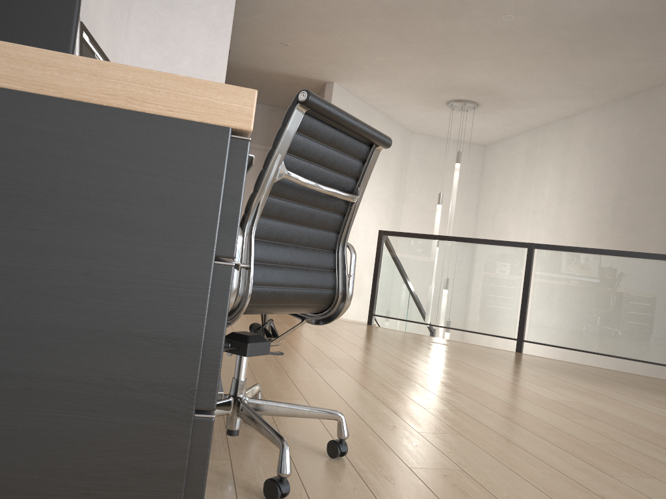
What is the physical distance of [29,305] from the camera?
52 centimetres

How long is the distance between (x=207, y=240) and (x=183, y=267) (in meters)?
0.03

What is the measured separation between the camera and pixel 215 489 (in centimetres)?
142

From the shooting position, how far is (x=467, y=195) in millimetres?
8886

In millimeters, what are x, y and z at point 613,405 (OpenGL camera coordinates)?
(1566, -869, -3219)

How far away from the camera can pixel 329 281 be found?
69.1 inches

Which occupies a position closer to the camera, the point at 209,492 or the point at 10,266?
the point at 10,266

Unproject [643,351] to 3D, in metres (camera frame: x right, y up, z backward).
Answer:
(2.54, -0.84, -4.72)

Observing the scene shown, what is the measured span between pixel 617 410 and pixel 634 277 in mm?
2080

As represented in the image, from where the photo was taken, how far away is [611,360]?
5.74 metres

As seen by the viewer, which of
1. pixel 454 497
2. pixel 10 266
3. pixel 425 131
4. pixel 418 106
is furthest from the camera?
pixel 425 131

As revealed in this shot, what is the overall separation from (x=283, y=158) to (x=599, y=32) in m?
4.22

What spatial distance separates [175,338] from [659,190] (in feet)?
19.3

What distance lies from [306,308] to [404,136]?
709 centimetres

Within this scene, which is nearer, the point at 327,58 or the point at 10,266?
the point at 10,266

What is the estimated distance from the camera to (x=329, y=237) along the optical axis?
5.73 feet

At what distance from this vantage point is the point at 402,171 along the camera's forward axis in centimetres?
852

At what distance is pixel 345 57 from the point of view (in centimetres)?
590

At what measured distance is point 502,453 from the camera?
2.02 m

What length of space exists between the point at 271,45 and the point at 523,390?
4.17 m

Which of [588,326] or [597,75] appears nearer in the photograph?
[588,326]

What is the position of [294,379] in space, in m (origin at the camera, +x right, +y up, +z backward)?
(-0.19, -0.64, -2.84)

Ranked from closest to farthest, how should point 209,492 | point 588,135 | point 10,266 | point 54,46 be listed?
point 10,266 < point 54,46 < point 209,492 < point 588,135
